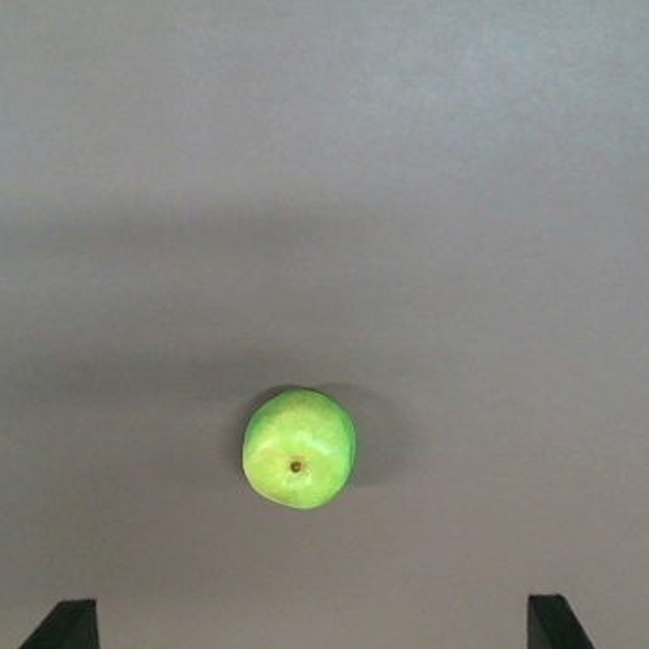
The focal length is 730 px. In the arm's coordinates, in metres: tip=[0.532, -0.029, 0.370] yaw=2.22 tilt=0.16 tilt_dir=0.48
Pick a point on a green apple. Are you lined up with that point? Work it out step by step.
Green apple: pixel (301, 437)
Spot straight below the gripper: (354, 286)
Gap right in the picture ≈ -0.034 m
Gap up in the picture ≈ -0.088 m
Picture right, in the arm's axes = (cos(yaw), sin(yaw)) = (cos(2.22), sin(2.22)) = (-0.605, 0.797)
Picture up, in the arm's axes = (-sin(yaw), cos(yaw)) = (-0.797, -0.605)
Move = gap right * picture right + gap up * picture up = -0.034 * (-0.605, 0.797) + (-0.088) * (-0.797, -0.605) = (0.091, 0.026) m
Goal = tip + move = (0.532, -0.029) + (0.091, 0.026) = (0.623, -0.003) m
Length of the move = sqrt(0.091^2 + 0.026^2) = 0.095 m
Lined up (within 0.02 m)? 0.095 >= 0.02, so no
